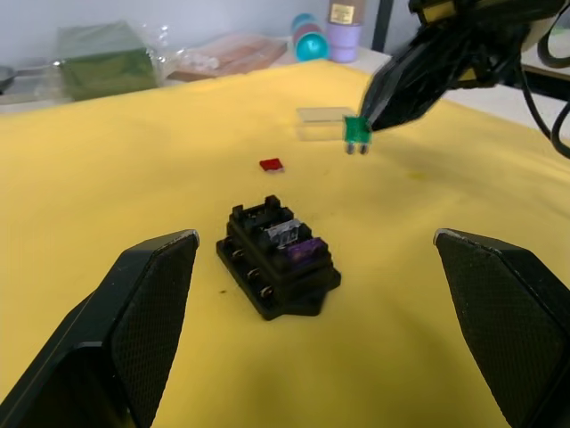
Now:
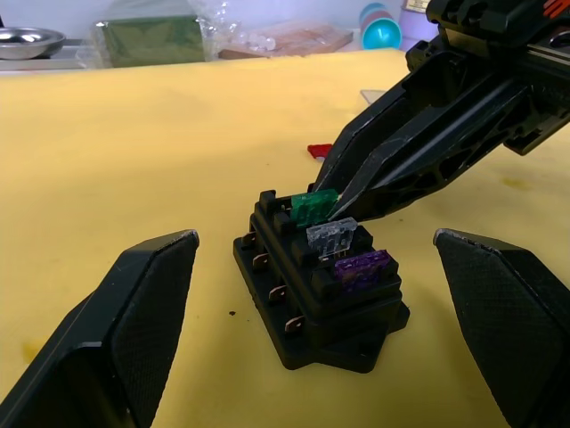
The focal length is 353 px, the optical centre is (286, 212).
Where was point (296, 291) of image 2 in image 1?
[265, 270]
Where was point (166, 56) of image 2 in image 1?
[122, 86]
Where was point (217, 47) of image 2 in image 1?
[167, 72]
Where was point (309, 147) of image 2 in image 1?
[260, 162]
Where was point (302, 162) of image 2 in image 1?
[255, 176]
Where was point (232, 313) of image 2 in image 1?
[222, 292]
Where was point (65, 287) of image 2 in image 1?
hidden
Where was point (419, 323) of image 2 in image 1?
[349, 282]
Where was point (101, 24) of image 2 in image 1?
[57, 63]
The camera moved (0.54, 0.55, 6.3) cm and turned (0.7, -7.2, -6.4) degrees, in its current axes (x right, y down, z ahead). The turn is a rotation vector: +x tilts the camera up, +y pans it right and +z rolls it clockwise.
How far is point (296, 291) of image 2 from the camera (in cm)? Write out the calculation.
Match in image 1: (265, 270)
Lens distortion: small
Corrected for the turn = (265, 270) rotated by (-0.7, 7.2, 6.4) degrees = (303, 274)
Disparity in y = 274 - 291 = -17 px
Pixels from centre = 274 - 212 = 62 px
Depth = (focal length · move down - pixels from centre · move ahead) / disparity = (353 · 0.55 - 62 · 6.3) / (-17) = (194.15 - 390.6) / (-17) = -196.45 / (-17) = 11.6 cm
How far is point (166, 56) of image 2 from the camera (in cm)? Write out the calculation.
Match in image 1: (122, 86)
Lens distortion: small
Corrected for the turn = (122, 86) rotated by (-0.7, 7.2, 6.4) degrees = (187, 82)
Disparity in y = 82 - 56 = 26 px
Pixels from centre = 82 - 212 = -130 px
Depth = (focal length · move down - pixels from centre · move ahead) / disparity = (353 · 0.55 - (-130) · 6.3) / 26 = (194.15 - (-819)) / 26 = 1013.15 / 26 = 39.0 cm
